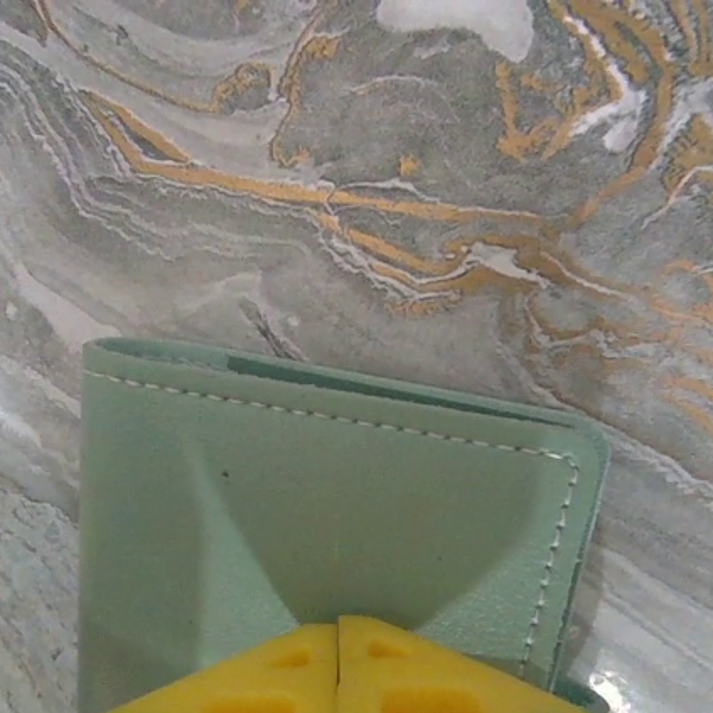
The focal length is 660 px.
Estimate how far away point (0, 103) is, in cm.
11.0
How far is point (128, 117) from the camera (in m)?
0.104
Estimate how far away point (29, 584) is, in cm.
12.9
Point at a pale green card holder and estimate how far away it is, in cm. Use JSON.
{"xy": [265, 496], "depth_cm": 8.9}
